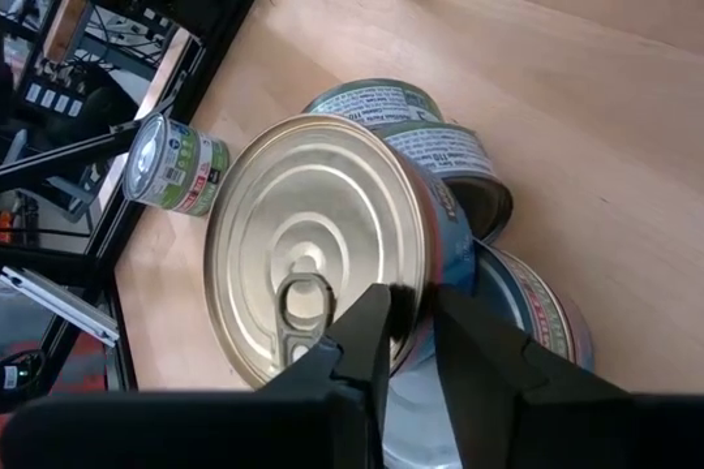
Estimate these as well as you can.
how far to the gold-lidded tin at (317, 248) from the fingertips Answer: Around 3.3 centimeters
